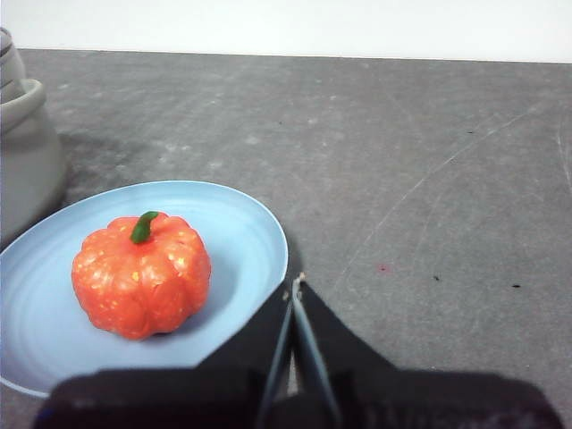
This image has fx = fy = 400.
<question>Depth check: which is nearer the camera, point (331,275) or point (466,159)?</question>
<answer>point (331,275)</answer>
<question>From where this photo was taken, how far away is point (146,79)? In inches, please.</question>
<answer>25.8 inches</answer>
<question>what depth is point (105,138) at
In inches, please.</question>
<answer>19.1 inches</answer>
